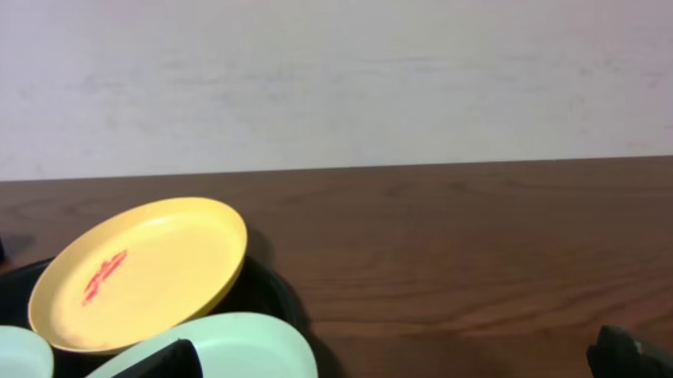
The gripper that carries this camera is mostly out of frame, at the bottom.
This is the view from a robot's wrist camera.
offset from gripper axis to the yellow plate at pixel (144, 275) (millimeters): 230 to the left, then 132 down
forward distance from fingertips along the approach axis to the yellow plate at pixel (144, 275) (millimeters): 247
